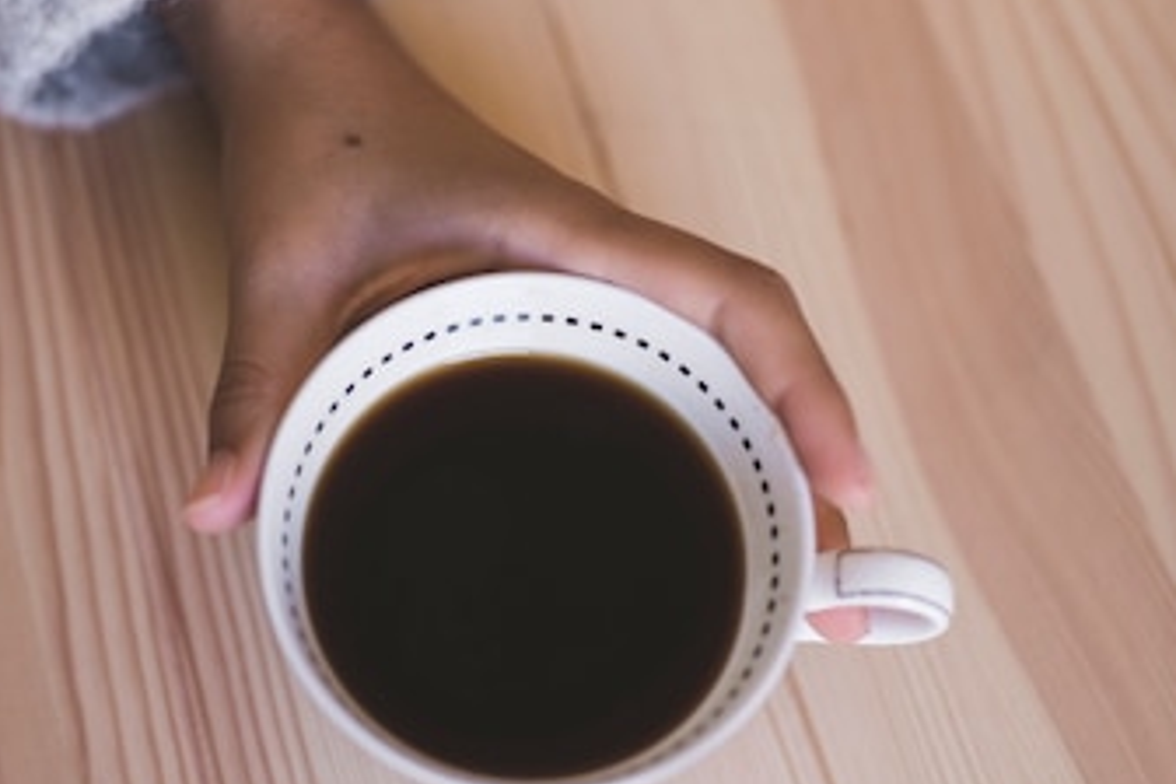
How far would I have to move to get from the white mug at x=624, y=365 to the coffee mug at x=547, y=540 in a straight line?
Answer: 3.3 centimetres
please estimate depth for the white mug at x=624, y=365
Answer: 43.7 centimetres
